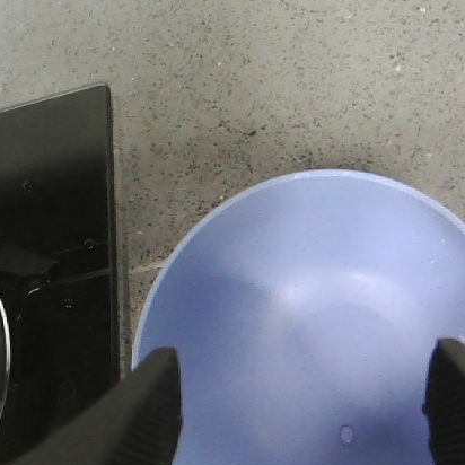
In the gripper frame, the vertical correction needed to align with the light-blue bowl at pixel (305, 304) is 6.2 cm down.
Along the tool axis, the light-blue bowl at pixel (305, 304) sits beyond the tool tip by 15.3 cm.
